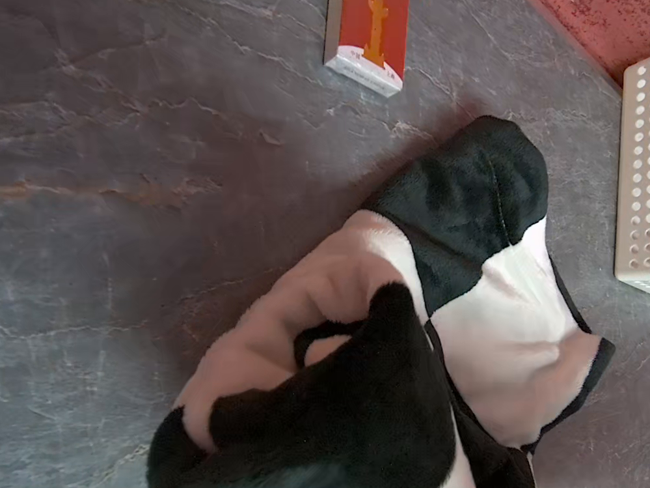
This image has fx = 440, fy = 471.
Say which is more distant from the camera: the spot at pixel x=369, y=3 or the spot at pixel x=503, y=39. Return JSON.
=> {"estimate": "spot at pixel x=503, y=39"}
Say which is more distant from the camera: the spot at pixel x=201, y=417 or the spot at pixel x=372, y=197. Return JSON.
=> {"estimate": "spot at pixel x=372, y=197"}
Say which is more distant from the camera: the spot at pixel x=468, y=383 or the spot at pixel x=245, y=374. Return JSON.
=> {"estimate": "spot at pixel x=468, y=383"}
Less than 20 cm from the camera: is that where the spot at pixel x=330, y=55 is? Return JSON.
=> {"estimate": false}
